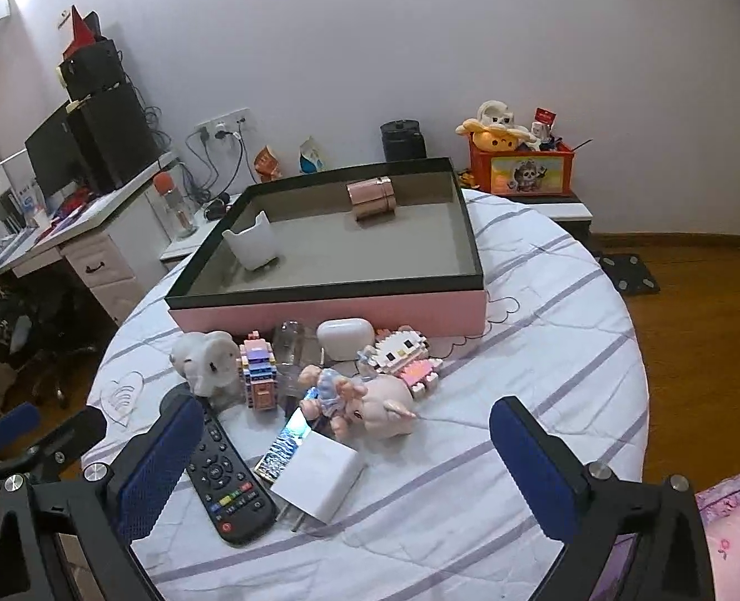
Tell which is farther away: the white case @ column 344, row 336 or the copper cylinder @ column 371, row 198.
For the white case @ column 344, row 336 versus the copper cylinder @ column 371, row 198, the deeper object is the copper cylinder.
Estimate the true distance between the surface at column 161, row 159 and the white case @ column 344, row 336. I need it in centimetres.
The surface at column 161, row 159 and the white case @ column 344, row 336 sit about 126.4 centimeters from each other.
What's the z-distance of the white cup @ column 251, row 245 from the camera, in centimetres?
The image puts the white cup @ column 251, row 245 at a depth of 35.2 centimeters.
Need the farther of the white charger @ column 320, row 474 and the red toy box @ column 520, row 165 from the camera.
Of the two, the white charger @ column 320, row 474 and the red toy box @ column 520, row 165, the farther is the red toy box.
